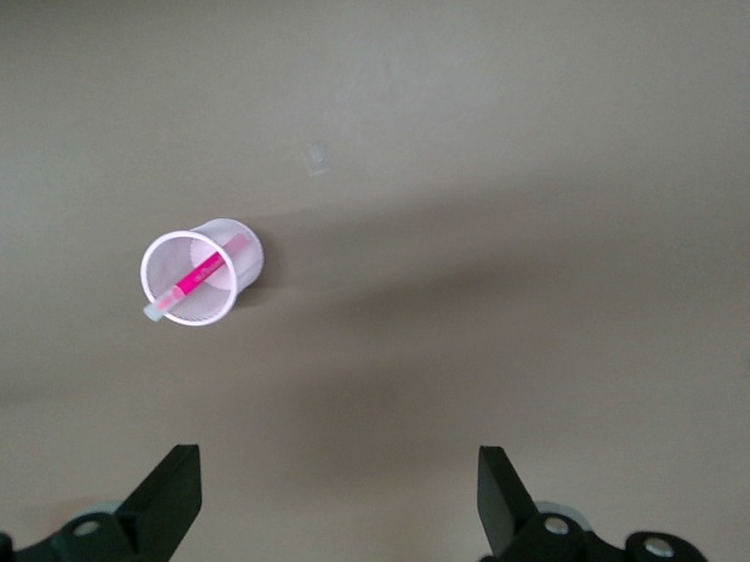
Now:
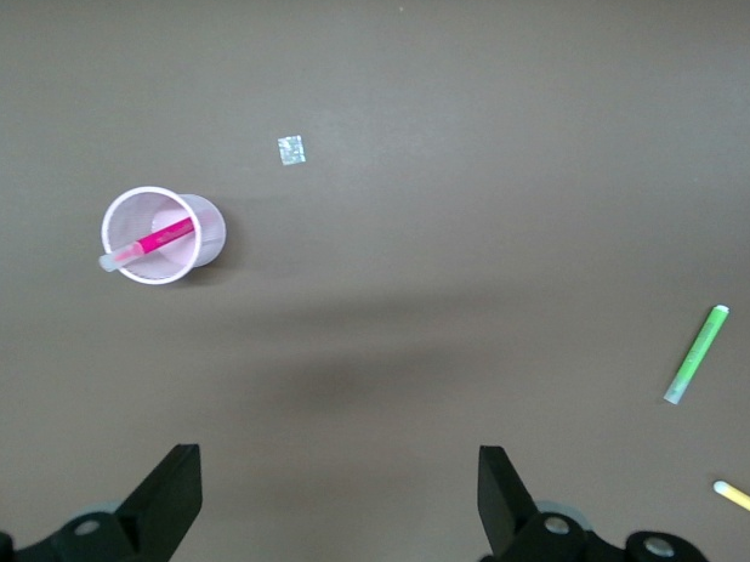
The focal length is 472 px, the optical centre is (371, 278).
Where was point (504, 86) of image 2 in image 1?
[542, 48]
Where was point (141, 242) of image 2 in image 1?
[179, 284]
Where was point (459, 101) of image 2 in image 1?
[491, 74]
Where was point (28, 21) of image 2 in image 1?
[38, 70]
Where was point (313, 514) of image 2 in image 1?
[389, 505]
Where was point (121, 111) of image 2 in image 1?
[141, 145]
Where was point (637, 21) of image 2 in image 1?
out of view
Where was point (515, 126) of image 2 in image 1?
[559, 92]
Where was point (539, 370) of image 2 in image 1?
[608, 353]
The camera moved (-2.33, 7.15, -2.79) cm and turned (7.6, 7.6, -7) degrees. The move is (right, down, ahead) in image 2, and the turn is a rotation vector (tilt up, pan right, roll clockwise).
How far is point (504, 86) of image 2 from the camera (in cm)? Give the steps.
In image 1: (542, 48)
Lens distortion: small
With the camera's turn undone = (542, 48) rotated by (-7.6, -7.6, 7) degrees = (488, 145)
Disparity in y = 145 - 86 = 59 px
Pixels from centre = 145 - 278 = -133 px
Depth = (focal length × move down - pixels from centre × move ahead) / disparity = (472 × 7.15 - (-133) × (-2.79)) / 59 = (3374.8 - 371.07) / 59 = 3003.73 / 59 = 50.9 cm
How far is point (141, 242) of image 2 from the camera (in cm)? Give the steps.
In image 1: (179, 284)
Lens distortion: small
With the camera's turn undone = (179, 284) rotated by (-7.6, -7.6, 7) degrees = (96, 320)
Disparity in y = 320 - 242 = 78 px
Pixels from centre = 320 - 278 = 42 px
Depth = (focal length × move down - pixels from centre × move ahead) / disparity = (472 × 7.15 - 42 × (-2.79)) / 78 = (3374.8 - (-117.18)) / 78 = 3491.98 / 78 = 44.8 cm
